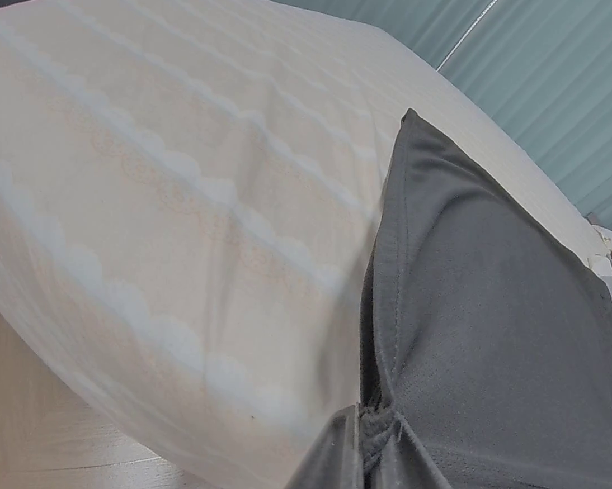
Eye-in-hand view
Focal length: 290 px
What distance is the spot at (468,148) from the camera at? The depth is 49.0 cm.
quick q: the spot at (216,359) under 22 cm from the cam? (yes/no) Yes
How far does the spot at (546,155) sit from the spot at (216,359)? Close to 189.9 cm.
